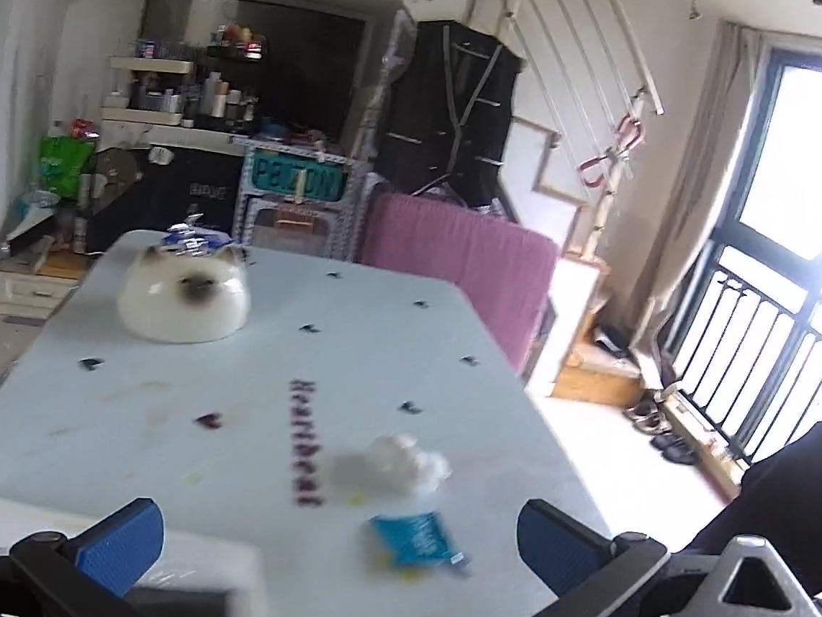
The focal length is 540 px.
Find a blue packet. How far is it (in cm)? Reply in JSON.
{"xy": [414, 540], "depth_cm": 44.4}
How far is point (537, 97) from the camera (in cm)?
173.6
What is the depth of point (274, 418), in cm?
58.2
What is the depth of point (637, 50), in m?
1.617
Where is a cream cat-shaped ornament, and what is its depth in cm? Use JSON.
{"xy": [183, 293], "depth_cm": 63.7}
